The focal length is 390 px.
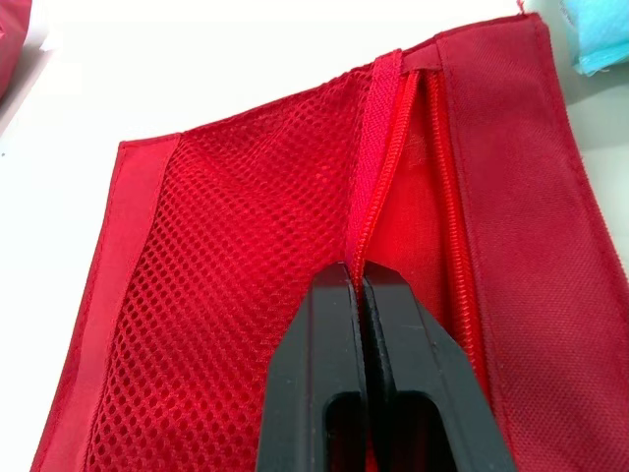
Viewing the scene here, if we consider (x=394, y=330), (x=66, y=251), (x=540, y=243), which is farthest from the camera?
(x=66, y=251)

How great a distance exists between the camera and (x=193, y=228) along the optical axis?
0.138 m

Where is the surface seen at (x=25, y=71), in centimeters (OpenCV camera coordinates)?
(-24.5, -14.0, 31.7)

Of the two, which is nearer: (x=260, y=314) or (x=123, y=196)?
(x=260, y=314)

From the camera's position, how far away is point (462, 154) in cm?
10.4

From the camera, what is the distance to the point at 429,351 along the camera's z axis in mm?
64

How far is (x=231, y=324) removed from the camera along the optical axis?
0.368ft

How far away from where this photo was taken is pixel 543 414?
0.078 m

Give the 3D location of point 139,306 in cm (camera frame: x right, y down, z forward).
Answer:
(-6.1, 2.3, 13.0)

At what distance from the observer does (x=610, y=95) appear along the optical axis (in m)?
0.115

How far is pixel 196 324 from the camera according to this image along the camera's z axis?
0.386 feet

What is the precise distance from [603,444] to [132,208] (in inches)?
6.67

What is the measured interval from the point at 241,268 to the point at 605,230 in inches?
3.81

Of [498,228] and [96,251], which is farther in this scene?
[96,251]

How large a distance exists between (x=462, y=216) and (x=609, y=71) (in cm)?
7.3

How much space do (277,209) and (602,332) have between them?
0.298ft

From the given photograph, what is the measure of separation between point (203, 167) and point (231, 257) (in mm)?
48

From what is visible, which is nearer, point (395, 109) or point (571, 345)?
point (571, 345)

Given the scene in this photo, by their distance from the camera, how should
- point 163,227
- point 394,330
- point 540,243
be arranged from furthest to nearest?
point 163,227
point 540,243
point 394,330

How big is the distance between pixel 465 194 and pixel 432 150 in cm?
1.7

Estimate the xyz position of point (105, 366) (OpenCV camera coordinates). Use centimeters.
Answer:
(-6.9, 4.2, 12.5)

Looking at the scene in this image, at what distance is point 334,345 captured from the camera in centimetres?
6.4

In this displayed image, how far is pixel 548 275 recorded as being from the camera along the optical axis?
0.088m
